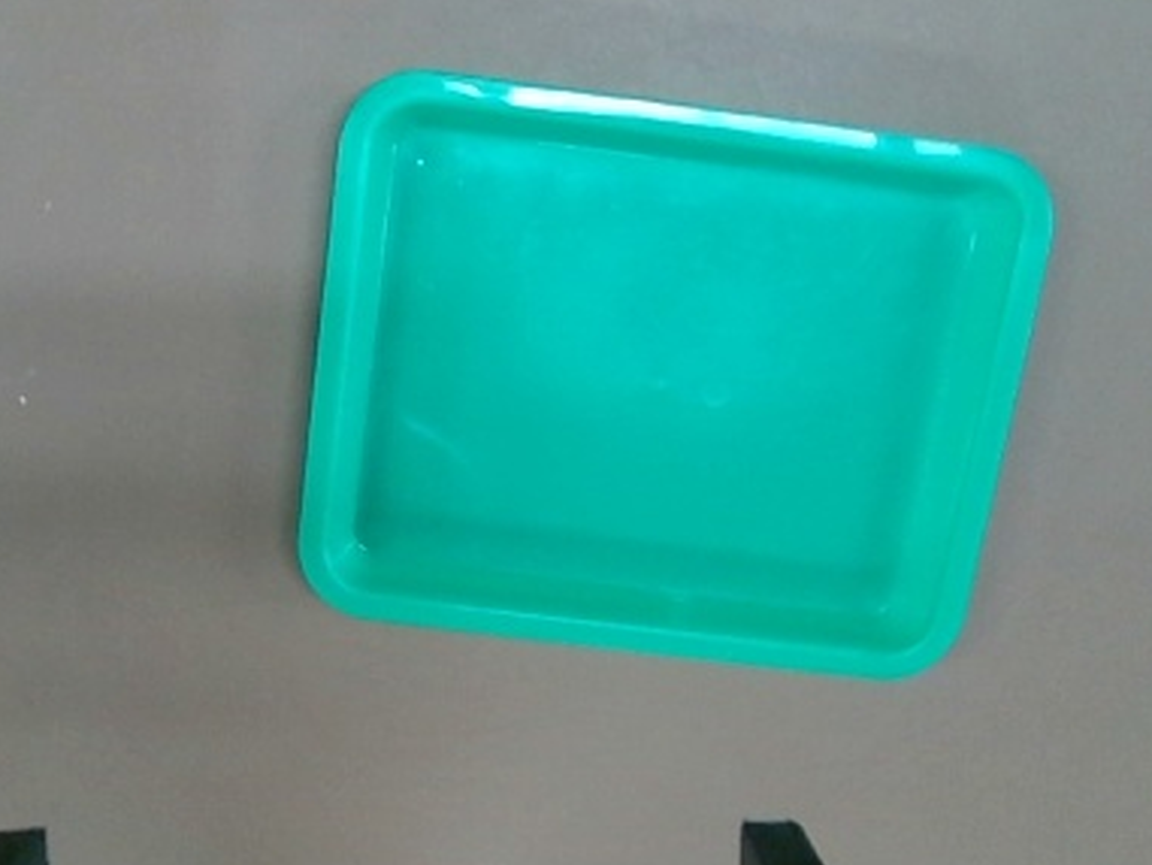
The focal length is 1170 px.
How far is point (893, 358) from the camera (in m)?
0.576
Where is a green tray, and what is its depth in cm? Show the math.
Position in the image: (669, 370)
Edges: (321, 334), (1004, 426)
Size in pixels = √((1004 - 321)² + (426 - 334)²) = 689 px
Real size ≈ 33.2 cm
Distance from the camera = focal length × real size / size in pixels = 1170 × 33.2 / 689 = 56.4 cm
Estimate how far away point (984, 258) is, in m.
0.559
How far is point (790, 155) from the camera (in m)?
0.546
